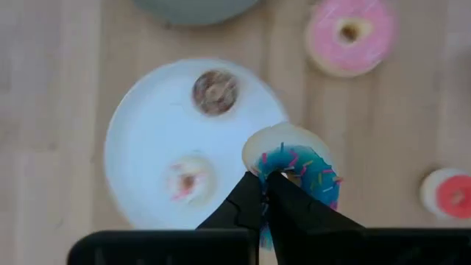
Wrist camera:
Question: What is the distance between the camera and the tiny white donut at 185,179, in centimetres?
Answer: I'd say 25.7 cm.

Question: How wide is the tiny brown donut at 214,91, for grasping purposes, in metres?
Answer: 0.049 m wide.

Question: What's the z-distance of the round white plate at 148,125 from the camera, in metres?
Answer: It's about 0.262 m away.

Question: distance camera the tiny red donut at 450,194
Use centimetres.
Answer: That's 24.0 cm.

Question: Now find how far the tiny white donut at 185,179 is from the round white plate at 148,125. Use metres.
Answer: About 0.072 m apart.

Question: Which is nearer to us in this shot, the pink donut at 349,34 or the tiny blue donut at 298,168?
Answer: The tiny blue donut, it seems.

